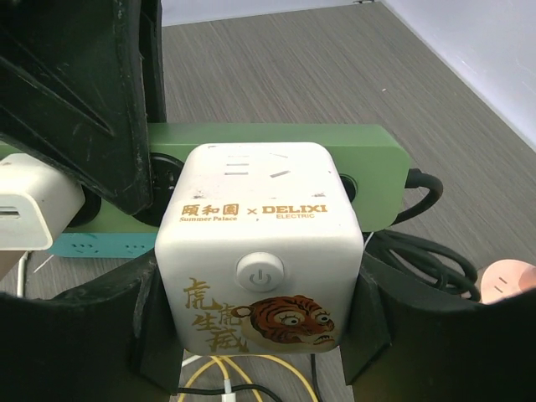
Considering only width, is the white charger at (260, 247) too wide to pass between fingers opened to 0.04 m? (Y/N) -> Y
Direction check: does moving the white charger to the white plug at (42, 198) mean going left or right in the image? -> left
